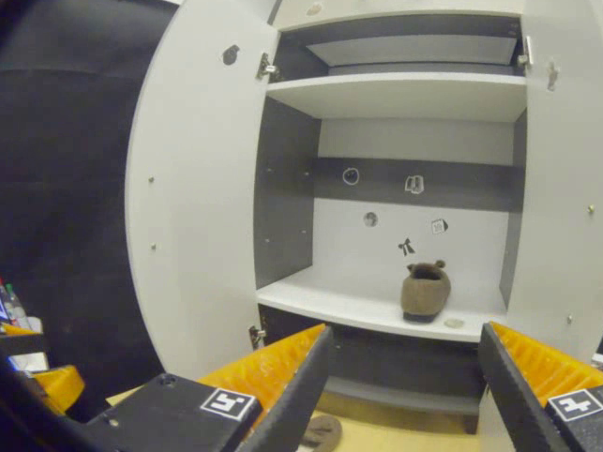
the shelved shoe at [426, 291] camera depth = 44.4 centimeters
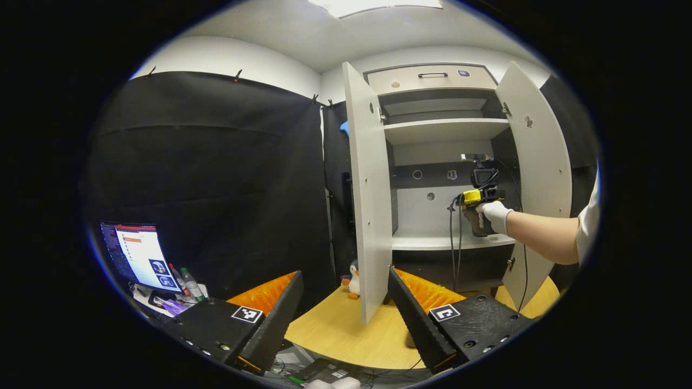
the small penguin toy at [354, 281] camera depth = 77.4 centimeters
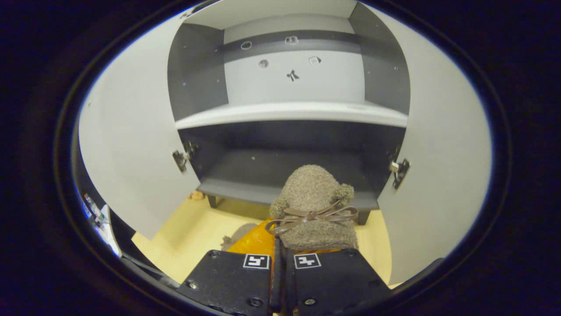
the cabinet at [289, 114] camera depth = 17.8 centimeters
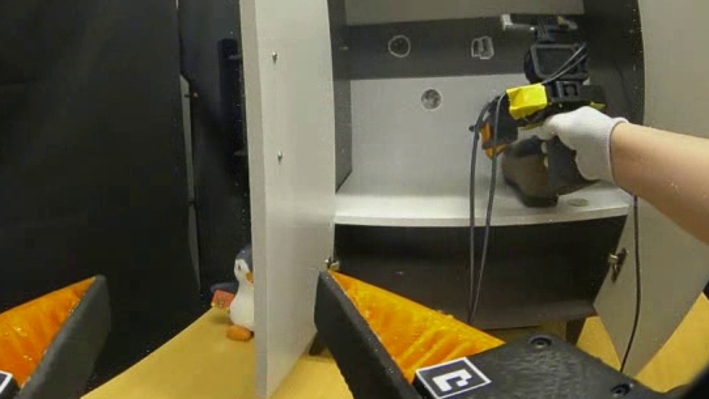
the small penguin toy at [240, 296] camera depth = 87.1 centimeters
